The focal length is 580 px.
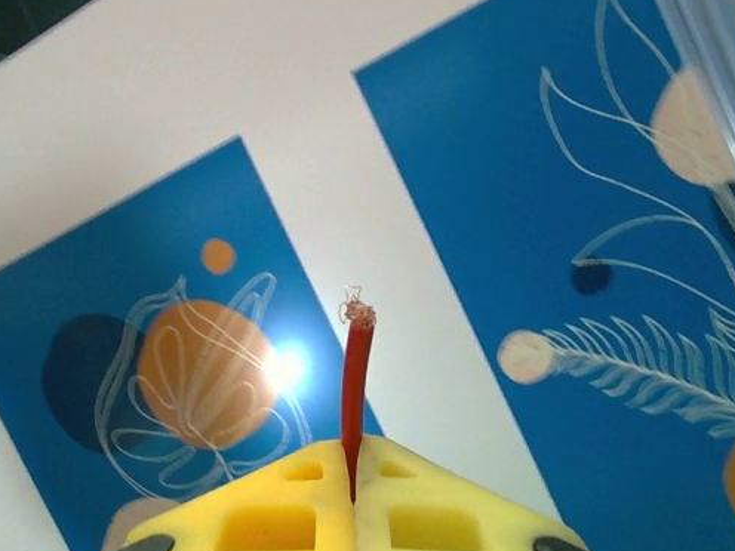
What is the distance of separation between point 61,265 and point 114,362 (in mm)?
119

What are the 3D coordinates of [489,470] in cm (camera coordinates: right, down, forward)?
(11.9, 19.0, 57.6)

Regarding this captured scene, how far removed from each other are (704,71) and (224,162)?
1.403ft

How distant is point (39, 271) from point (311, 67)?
371 mm

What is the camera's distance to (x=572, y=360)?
54.5 centimetres

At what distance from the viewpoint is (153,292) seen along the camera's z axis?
60.3 centimetres

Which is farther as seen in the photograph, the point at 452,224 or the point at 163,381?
the point at 163,381

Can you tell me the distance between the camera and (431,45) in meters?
0.516

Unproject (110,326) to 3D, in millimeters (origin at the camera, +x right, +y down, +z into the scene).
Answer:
(-278, 55, 618)

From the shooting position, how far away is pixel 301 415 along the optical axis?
599mm

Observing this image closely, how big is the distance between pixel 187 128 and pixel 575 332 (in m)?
0.419

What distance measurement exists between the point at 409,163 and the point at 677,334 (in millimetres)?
283

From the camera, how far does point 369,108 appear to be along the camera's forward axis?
21.05 inches

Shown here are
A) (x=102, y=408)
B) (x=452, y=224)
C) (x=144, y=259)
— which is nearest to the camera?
(x=452, y=224)

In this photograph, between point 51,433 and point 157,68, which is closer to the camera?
point 157,68

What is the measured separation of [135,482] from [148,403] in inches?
3.85

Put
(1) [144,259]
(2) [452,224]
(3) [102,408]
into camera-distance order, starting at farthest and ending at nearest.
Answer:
(3) [102,408] > (1) [144,259] > (2) [452,224]

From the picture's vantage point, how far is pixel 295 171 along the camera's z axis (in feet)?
1.825

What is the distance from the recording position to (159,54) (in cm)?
55.8

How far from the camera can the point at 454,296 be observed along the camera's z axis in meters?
0.552

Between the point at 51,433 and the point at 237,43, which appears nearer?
the point at 237,43

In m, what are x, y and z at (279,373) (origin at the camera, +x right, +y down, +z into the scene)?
(-0.091, 0.101, 0.595)

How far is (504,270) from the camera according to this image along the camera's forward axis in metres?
0.540
